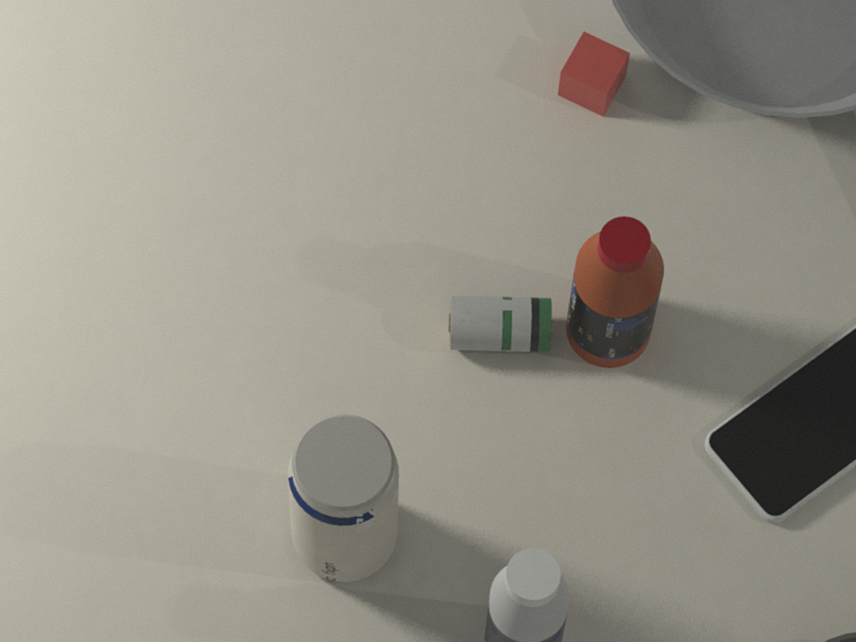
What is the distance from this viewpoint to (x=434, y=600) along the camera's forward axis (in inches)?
74.55

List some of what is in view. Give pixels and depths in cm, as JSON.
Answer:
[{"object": "bottle", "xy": [615, 294], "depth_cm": 185.9}, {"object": "block", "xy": [593, 73], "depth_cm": 199.3}]

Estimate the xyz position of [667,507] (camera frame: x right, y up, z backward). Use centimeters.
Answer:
(14.3, -11.2, -191.9)

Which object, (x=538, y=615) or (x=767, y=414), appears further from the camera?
(x=767, y=414)

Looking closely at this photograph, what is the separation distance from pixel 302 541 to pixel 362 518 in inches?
2.77

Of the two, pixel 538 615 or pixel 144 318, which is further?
pixel 144 318

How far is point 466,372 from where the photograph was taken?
76.74 inches

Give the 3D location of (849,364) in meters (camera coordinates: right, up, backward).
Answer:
(0.256, -0.026, -1.947)

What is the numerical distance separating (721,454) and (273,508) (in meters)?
0.27

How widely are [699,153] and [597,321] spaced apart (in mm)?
174

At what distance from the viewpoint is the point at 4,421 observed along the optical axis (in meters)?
1.93

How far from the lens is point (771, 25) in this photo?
204.0cm

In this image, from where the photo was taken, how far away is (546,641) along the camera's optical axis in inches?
71.04

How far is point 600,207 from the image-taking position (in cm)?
199.3

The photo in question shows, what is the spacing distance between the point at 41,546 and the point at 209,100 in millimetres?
310

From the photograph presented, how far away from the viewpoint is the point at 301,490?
1.78m

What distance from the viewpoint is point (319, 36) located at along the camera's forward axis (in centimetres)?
203.5
